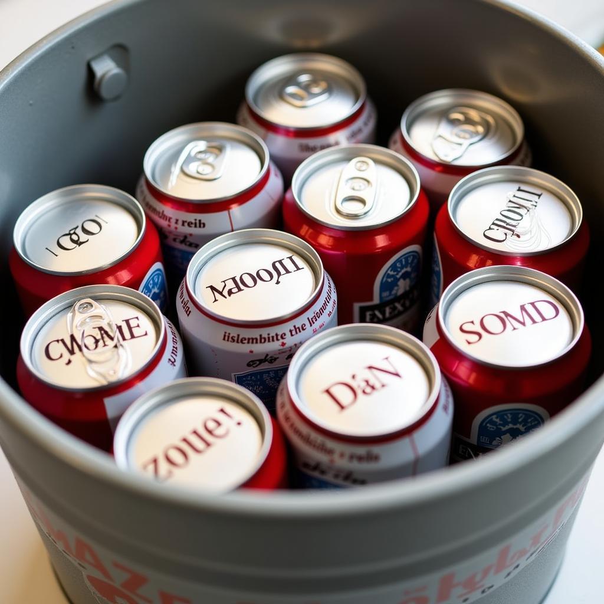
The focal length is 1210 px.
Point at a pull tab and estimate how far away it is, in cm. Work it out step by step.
Location: (97, 346)
Endpoints: (79, 300), (117, 380)
Size in pixels = √((117 − 79)² + (380 − 300)²) = 89 px
Real size ≈ 3.2 cm
Depth = focal length × real size / size in pixels = 1210 × 3.2 / 89 = 43.5 cm
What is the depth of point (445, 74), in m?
0.576
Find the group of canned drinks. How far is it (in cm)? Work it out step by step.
Location: (305, 291)
Endpoints: (26, 328), (584, 252)
Size in pixels = √((584 − 26)² + (328 − 252)²) = 563 px
Real size ≈ 21.7 cm
Depth = focal length × real size / size in pixels = 1210 × 21.7 / 563 = 46.6 cm
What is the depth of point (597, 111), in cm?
50.1
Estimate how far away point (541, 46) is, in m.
0.521
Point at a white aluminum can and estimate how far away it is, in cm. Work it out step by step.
Location: (252, 307)
Endpoints: (210, 376), (296, 238)
Size in pixels = √((296 − 210)² + (376 − 238)²) = 163 px
Real size ≈ 6.1 cm
Depth = focal length × real size / size in pixels = 1210 × 6.1 / 163 = 45.3 cm
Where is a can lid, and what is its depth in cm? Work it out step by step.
Location: (196, 435)
Endpoints: (115, 437), (272, 433)
Size in pixels = √((272 − 115)² + (437 − 433)²) = 157 px
Real size ≈ 5.3 cm
Depth = focal length × real size / size in pixels = 1210 × 5.3 / 157 = 40.8 cm
